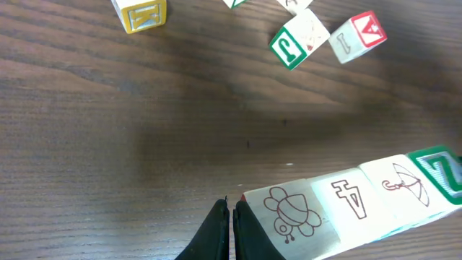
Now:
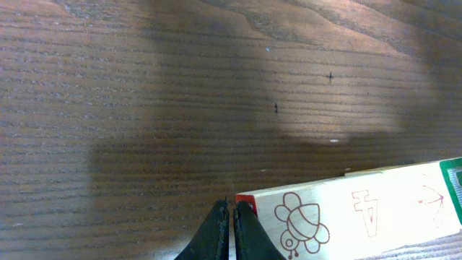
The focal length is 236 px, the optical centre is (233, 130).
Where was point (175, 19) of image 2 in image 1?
[182, 90]
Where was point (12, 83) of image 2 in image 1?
[87, 134]
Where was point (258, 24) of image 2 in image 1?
[234, 90]
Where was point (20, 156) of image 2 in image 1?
[90, 177]
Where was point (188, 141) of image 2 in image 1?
[190, 166]
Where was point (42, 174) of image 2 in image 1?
[102, 188]
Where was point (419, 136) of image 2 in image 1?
[353, 159]
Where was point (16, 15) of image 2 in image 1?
[91, 95]
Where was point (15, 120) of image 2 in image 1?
[88, 156]
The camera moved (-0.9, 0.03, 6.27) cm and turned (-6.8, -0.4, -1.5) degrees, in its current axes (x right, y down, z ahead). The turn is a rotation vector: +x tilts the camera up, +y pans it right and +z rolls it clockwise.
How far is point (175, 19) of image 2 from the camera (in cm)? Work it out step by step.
Match in image 1: (182, 90)
Lens distortion: small
Corrected for the turn = (182, 90) rotated by (6.8, 0.4, 1.5) degrees = (184, 59)
Disparity in y = 59 - 19 = 40 px
Pixels from centre = 59 - 130 = -71 px
Depth = (focal length * move down - pixels from centre * move ahead) / disparity = (236 * 0.03 - (-71) * 6.27) / 40 = (7.08 - (-445.17)) / 40 = 452.25 / 40 = 11.3 cm
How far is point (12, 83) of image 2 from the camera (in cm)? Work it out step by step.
Match in image 1: (87, 134)
Lens distortion: small
Corrected for the turn = (87, 134) rotated by (6.8, 0.4, 1.5) degrees = (89, 102)
Disparity in x = 89 - 12 = 77 px
Pixels from centre = 89 - 233 = -144 px
Depth = (focal length * move right - pixels from centre * move ahead) / disparity = (236 * (-0.9) - (-144) * 6.27) / 77 = (-212.4 - (-902.88)) / 77 = 690.48 / 77 = 9.0 cm
